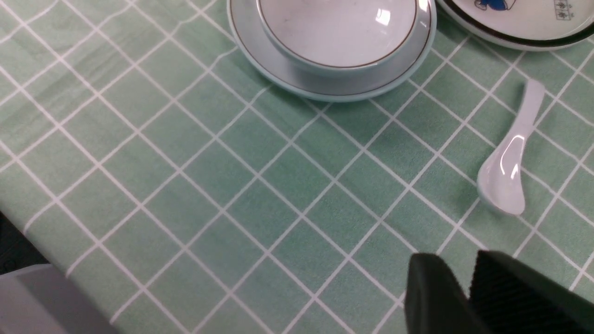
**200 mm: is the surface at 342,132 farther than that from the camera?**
yep

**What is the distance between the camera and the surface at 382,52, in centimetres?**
about 32.9 cm

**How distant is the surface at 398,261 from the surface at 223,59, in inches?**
about 8.8 in

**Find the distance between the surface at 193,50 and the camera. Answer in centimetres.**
about 36.8 cm

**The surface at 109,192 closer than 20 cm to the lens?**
nope

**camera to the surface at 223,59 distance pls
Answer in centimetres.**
about 36.8 cm

